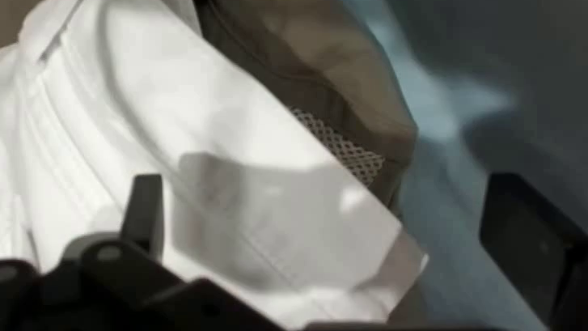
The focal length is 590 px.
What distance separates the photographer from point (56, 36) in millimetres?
178

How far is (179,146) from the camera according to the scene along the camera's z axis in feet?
0.583

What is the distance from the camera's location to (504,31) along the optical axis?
0.815ft

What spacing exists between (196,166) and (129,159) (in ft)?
0.068

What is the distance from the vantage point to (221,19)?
9.30 inches

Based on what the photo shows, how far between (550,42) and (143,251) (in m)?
0.192

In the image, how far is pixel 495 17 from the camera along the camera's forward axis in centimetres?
24.8

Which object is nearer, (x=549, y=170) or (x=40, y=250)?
(x=40, y=250)

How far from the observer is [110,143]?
0.577ft

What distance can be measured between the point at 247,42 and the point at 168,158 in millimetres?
80

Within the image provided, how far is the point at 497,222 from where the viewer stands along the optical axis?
16.4 centimetres

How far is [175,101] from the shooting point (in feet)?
0.591

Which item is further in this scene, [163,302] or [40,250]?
[40,250]

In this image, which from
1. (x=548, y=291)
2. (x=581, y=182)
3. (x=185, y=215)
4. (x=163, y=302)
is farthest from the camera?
(x=581, y=182)

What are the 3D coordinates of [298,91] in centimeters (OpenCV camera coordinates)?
(0.1, -3.1, 24.8)

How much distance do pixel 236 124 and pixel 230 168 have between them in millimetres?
14

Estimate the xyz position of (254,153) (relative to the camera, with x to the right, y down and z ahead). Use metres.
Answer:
(-0.012, -0.004, 0.180)

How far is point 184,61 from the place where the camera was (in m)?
0.181

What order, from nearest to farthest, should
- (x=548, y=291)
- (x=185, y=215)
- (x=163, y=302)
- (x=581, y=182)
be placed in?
(x=163, y=302)
(x=548, y=291)
(x=185, y=215)
(x=581, y=182)

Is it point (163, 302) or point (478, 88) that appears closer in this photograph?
point (163, 302)

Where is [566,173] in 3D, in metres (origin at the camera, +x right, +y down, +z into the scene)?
(0.105, 0.003, 0.249)

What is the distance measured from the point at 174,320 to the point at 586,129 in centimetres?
20.8

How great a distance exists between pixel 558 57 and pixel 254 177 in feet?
0.461
